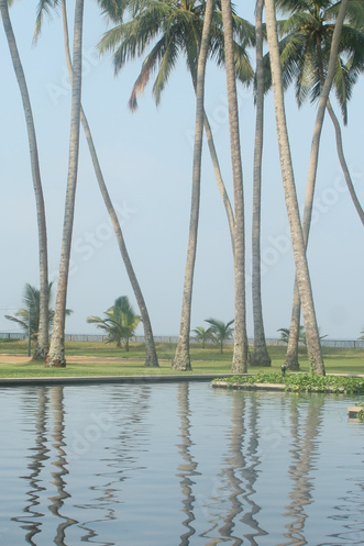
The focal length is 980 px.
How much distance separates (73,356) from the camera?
4624 cm

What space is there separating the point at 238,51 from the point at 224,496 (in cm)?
3407

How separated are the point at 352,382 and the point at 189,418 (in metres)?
8.11

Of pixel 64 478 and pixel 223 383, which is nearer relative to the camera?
pixel 64 478

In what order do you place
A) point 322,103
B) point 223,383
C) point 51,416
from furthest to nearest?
point 322,103, point 223,383, point 51,416

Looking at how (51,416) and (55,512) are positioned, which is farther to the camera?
(51,416)

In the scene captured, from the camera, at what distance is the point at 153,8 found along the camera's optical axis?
3867 centimetres

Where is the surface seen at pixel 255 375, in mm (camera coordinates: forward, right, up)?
(25955, 1949, -2708)

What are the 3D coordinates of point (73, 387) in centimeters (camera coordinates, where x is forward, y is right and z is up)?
(2414, -269, -282)

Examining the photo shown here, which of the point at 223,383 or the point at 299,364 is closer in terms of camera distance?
the point at 223,383

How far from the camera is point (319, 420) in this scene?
52.4ft

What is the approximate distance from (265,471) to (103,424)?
5159mm

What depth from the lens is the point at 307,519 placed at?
728cm

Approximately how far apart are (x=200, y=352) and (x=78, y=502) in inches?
1752

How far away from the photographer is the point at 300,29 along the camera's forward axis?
39765mm

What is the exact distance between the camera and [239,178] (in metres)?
29.3

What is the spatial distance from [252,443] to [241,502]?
4.45 meters

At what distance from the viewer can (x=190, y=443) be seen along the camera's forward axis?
39.9ft

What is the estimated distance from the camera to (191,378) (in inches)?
1114

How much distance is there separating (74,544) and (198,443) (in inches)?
238

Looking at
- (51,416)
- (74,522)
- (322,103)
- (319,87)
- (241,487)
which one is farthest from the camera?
(319,87)

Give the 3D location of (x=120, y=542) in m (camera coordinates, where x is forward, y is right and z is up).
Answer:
(6.30, -0.40, -1.73)

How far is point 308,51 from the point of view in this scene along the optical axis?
39994 mm
